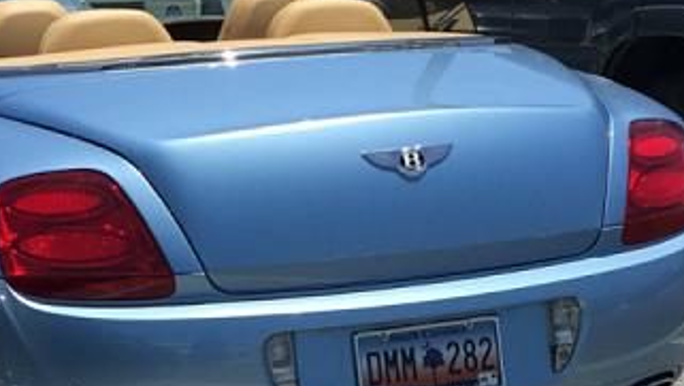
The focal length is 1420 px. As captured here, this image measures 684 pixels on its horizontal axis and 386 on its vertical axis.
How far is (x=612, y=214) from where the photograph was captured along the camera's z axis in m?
3.14

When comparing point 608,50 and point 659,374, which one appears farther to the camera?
point 608,50

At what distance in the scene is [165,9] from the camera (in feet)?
16.1

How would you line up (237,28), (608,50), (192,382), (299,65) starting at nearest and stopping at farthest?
(192,382) < (299,65) < (237,28) < (608,50)

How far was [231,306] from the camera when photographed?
111 inches

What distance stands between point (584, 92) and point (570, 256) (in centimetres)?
48

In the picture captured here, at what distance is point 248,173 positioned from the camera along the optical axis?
2885 mm

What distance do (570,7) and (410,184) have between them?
345 cm

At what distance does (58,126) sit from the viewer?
3.03 metres

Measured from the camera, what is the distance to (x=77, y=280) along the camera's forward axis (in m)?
2.81

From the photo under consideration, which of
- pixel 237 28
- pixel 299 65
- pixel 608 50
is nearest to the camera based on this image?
pixel 299 65

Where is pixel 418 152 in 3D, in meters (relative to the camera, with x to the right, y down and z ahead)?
(0.16, -0.08, 2.98)

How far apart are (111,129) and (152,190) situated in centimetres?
20

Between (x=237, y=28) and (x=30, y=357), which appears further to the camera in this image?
(x=237, y=28)

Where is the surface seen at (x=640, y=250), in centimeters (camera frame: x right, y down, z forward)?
(66, 13, 316)

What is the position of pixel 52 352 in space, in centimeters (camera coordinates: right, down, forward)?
(-57, 31, 276)

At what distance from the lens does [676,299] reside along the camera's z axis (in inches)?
125

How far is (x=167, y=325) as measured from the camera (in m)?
2.77

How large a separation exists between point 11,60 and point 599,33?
307 cm

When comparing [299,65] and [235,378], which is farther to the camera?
[299,65]

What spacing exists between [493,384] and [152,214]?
78cm

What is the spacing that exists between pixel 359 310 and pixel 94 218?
560 mm

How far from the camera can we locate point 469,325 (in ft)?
9.63
